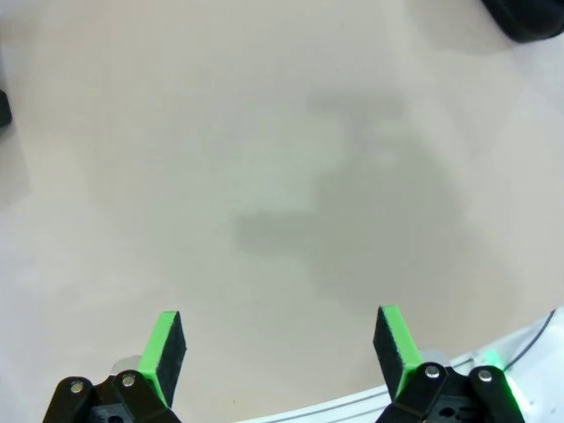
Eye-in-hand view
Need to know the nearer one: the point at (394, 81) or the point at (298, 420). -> the point at (394, 81)
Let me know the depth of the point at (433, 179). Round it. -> 29 cm
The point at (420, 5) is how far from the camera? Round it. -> 27 cm
